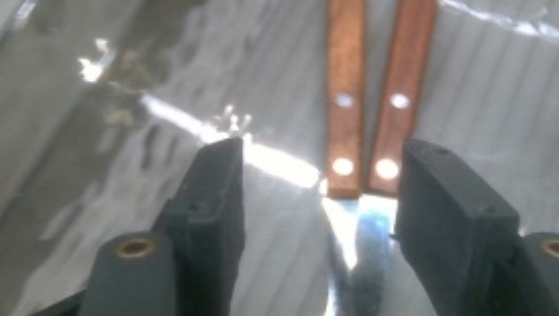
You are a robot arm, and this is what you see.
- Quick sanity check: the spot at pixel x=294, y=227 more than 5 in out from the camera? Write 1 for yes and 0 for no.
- 1
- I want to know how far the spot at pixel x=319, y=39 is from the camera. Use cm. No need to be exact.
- That's 20 cm.
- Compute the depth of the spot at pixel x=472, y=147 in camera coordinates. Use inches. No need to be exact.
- Approximately 7 in.
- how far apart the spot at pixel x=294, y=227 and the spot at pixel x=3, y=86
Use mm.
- 110 mm or so.
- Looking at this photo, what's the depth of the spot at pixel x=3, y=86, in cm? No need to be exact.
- 13 cm.
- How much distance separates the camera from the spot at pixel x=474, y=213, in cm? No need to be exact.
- About 7 cm.
